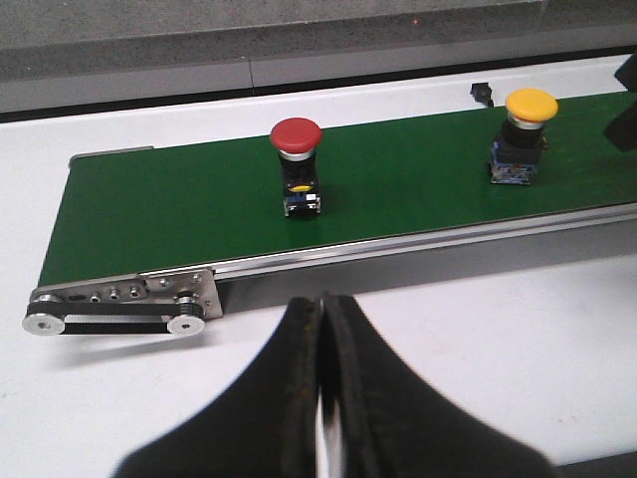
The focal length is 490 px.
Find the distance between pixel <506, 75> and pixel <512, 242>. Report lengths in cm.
29.9 cm

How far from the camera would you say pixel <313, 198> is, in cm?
38.3 cm

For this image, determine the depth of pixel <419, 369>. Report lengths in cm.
38.1 cm

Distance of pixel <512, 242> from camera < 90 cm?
yep

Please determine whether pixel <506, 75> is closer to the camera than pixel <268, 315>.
nope

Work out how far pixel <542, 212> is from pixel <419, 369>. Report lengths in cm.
15.9 cm

